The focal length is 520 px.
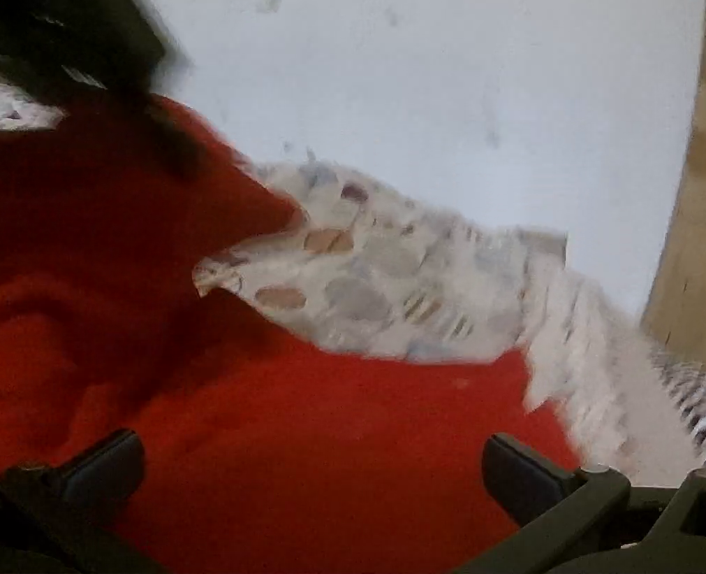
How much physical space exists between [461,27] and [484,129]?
33.0 centimetres

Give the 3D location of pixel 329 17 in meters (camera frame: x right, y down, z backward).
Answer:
(-0.060, -0.853, -1.505)

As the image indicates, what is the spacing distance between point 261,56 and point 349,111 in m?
0.35

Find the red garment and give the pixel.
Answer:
(63, 285)

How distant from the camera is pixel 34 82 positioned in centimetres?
18.2

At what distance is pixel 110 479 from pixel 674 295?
59.35 inches

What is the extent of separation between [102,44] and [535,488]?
209 millimetres

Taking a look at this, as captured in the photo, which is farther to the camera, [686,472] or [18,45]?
[686,472]

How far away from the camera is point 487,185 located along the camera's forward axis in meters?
1.51

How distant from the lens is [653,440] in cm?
38.5

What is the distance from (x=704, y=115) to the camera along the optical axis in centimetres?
123.0

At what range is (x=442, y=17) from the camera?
4.740ft

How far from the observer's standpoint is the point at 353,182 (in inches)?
31.65

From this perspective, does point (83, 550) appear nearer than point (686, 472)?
Yes

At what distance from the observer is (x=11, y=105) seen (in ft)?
2.64

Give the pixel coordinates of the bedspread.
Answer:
[378, 285]

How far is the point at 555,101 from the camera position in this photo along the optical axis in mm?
1424

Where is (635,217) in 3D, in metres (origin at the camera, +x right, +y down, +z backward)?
(0.863, -0.220, -1.426)
